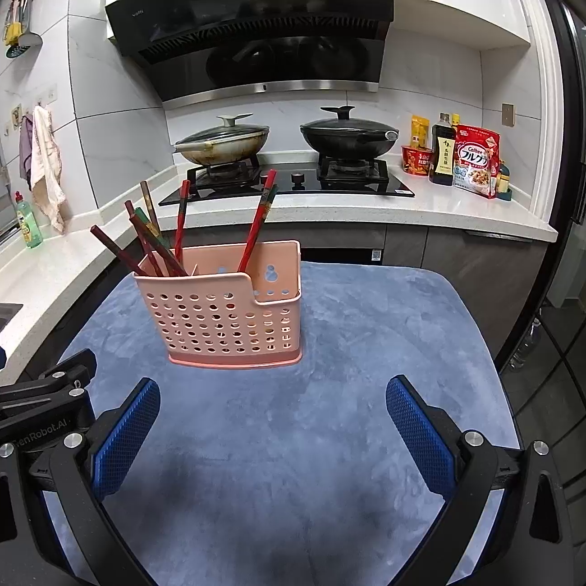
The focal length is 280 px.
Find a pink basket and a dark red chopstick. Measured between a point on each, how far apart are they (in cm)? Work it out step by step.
Pink basket: pixel (215, 318), depth ≈ 30.6 cm
Dark red chopstick: pixel (97, 231), depth ≈ 22.4 cm
Offset across the image ≈ 13.6 cm
Depth offset = 30.6 − 22.4 = 8.2 cm
Straight-line distance = √(offset across the image² + depth offset²) = √(13.6² + 8.2²) = 15.9 cm
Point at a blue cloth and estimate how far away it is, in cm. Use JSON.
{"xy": [287, 477], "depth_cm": 24.1}
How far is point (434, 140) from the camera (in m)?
0.725
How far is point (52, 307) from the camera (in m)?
0.416
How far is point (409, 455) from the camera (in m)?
0.240
